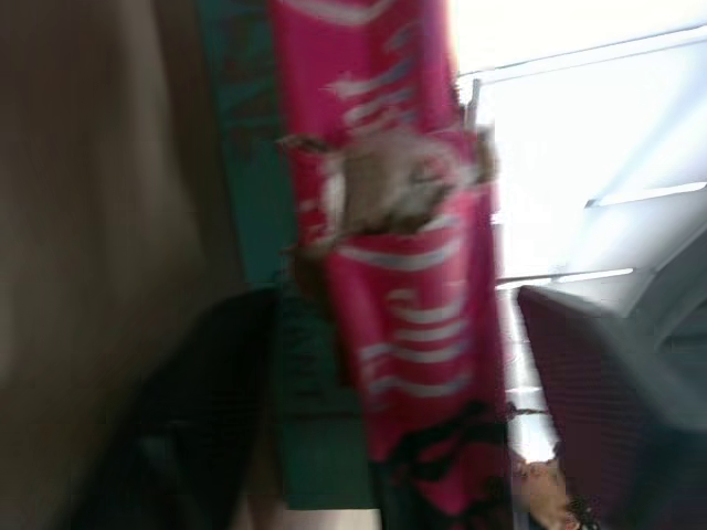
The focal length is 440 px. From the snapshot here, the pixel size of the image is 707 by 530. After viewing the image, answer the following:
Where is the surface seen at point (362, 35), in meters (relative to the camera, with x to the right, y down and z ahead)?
(0.001, -0.039, 0.072)

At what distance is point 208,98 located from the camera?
0.325ft

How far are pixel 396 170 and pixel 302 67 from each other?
24mm

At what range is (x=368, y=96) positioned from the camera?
0.244 feet

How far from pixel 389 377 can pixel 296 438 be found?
4.3cm

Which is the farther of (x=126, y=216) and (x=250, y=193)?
(x=250, y=193)

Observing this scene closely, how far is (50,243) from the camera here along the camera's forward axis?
62mm

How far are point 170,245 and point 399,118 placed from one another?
49 millimetres

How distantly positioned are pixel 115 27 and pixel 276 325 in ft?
0.21

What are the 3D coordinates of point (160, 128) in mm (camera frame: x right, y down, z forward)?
(-39, -27, 85)

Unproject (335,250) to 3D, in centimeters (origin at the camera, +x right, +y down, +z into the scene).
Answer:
(-0.3, -0.3, 7.2)

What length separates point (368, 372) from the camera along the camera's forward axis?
0.08 meters

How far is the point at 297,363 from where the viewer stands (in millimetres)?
103

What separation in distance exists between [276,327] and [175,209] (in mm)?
33

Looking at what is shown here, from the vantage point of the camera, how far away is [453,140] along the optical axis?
0.07m

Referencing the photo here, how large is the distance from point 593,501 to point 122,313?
8.4 cm

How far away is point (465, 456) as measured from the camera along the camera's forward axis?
0.263 feet

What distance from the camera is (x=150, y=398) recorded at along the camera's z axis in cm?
6.3

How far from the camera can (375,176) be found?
0.235ft

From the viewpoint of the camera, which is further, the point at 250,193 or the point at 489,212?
the point at 250,193
